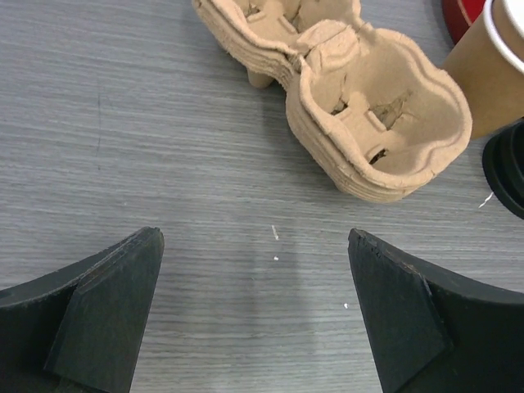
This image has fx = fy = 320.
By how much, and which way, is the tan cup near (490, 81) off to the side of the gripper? 15.5 centimetres to the right, approximately.
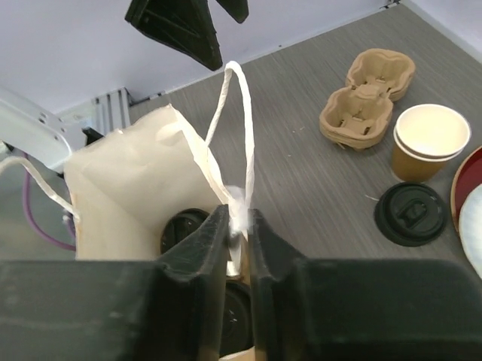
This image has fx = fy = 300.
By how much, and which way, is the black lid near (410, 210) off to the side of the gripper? 23.5 centimetres to the right, approximately.
